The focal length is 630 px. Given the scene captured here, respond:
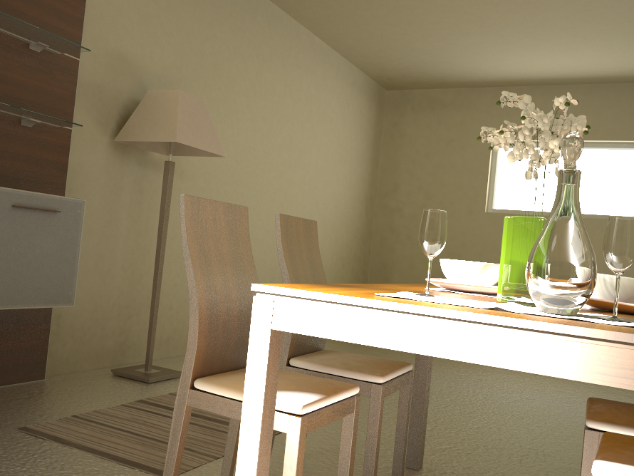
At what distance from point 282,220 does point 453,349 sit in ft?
4.17

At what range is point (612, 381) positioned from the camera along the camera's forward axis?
3.84 ft

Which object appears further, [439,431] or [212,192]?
[212,192]

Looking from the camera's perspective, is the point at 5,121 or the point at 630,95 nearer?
the point at 5,121

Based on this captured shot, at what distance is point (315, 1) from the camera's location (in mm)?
5347

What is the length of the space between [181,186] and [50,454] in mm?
2468

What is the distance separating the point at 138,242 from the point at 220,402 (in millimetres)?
2644

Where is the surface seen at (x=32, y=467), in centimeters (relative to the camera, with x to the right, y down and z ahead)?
(-104, 83, 230)

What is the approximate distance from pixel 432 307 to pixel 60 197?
96.3 inches

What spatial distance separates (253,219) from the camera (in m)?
5.49

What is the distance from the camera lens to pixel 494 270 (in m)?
2.14

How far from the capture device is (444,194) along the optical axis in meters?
7.52

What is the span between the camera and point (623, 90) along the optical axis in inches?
264

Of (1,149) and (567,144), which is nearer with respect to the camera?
(567,144)

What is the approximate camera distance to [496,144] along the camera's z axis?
1985 millimetres

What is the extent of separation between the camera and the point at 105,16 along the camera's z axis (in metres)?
3.85

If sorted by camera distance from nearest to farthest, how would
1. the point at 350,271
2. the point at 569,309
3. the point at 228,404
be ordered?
the point at 569,309
the point at 228,404
the point at 350,271

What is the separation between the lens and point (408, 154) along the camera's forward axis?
777 centimetres

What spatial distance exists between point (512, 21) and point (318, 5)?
1657 mm

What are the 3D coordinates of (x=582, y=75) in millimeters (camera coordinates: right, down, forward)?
(2781, -1698, 6612)

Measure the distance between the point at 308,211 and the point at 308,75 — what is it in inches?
52.8

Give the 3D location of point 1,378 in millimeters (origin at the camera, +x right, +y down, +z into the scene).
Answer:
(-1678, 745, 3368)

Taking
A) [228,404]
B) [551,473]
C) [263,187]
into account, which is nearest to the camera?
[228,404]
